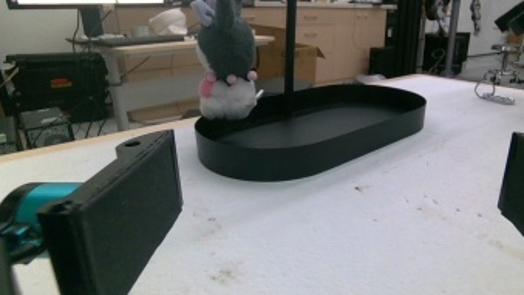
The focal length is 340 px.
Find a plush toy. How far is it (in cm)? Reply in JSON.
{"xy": [224, 37], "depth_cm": 30.4}
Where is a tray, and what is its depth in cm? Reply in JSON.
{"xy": [311, 128], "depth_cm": 39.4}
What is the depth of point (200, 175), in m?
0.28
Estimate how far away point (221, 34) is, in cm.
30.3
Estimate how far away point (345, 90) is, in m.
0.50
